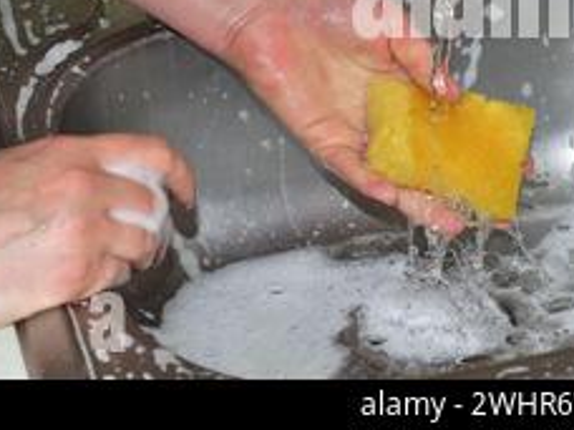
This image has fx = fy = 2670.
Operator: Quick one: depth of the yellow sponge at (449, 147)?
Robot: 123.7 centimetres
